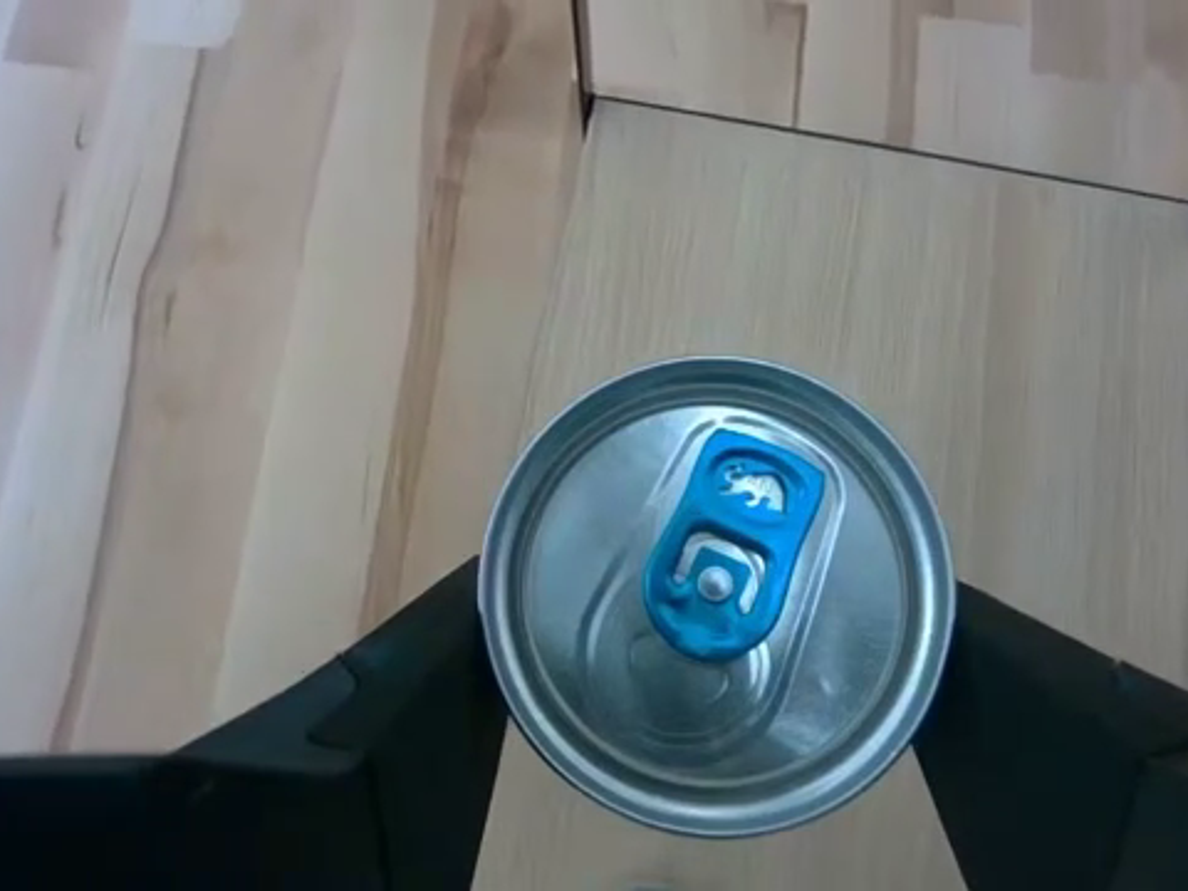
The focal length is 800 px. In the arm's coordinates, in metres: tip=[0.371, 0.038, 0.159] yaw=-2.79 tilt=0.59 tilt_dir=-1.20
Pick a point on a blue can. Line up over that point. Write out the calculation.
Blue can: at (714, 590)
Where the gripper would land: (702, 592)
Gap right in the image ≈ 0.000 m
Gap up in the image ≈ -0.001 m
Image right, in the arm's axes = (cos(yaw), sin(yaw)) = (cos(-2.79), sin(-2.79)) = (-0.939, -0.344)
Image up, in the arm's axes = (-sin(yaw), cos(yaw)) = (0.344, -0.939)
Move = gap right × image right + gap up × image up = 0.000 × (-0.939, -0.344) + (-0.001) × (0.344, -0.939) = (0.000, 0.001) m
Target = tip + move = (0.371, 0.038) + (0.000, 0.001) = (0.371, 0.039) m
Distance to move = √(0.000² + 0.001²) = 0.001 m
Lined up to begin with (within 0.02 m)? 0.001 < 0.02, so yes
